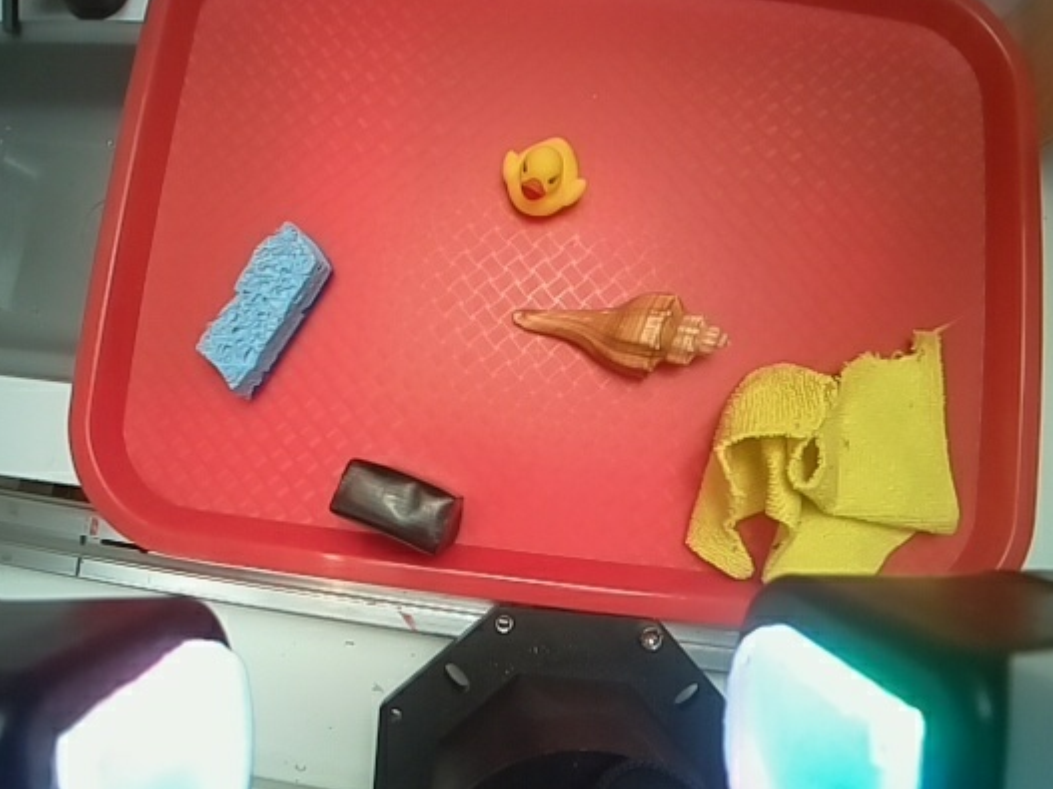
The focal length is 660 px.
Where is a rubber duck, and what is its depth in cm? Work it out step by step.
Pixel: (542, 176)
Edge pixels: (508, 191), (578, 167)
Apparent size = √((578 - 508)² + (191 - 167)²) = 74 px
True size ≈ 3.1 cm
Depth = focal length · true size / apparent size = 660 · 3.1 / 74 = 27.6 cm
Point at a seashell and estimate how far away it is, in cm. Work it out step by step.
Pixel: (628, 332)
Edge pixels: (616, 306), (625, 373)
Apparent size = √((625 - 616)² + (373 - 306)²) = 68 px
True size ≈ 2.8 cm
Depth = focal length · true size / apparent size = 660 · 2.8 / 68 = 27.2 cm
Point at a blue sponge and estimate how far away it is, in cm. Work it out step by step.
Pixel: (264, 306)
Edge pixels: (222, 377), (308, 238)
Apparent size = √((308 - 222)² + (377 - 238)²) = 163 px
True size ≈ 6.8 cm
Depth = focal length · true size / apparent size = 660 · 6.8 / 163 = 27.5 cm
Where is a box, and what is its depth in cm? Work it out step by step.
Pixel: (396, 502)
Edge pixels: (339, 479), (456, 531)
Apparent size = √((456 - 339)² + (531 - 479)²) = 128 px
True size ≈ 4.7 cm
Depth = focal length · true size / apparent size = 660 · 4.7 / 128 = 24.2 cm
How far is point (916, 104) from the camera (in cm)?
28.8
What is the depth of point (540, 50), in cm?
29.7
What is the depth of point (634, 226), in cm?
28.7
